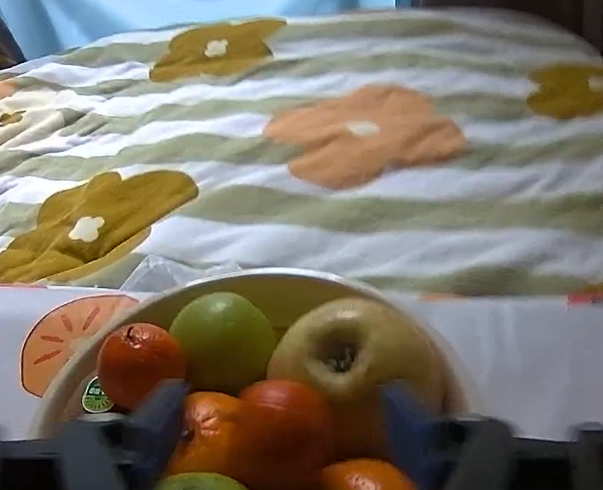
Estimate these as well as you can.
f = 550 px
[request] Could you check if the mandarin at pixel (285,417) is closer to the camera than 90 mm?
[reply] No
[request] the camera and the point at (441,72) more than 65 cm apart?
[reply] Yes
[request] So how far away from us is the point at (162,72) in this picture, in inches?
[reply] 42.2 in
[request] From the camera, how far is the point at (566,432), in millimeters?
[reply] 230 mm
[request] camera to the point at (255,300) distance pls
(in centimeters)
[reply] 28.6 cm
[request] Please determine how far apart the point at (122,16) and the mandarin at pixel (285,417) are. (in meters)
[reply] 1.578 m
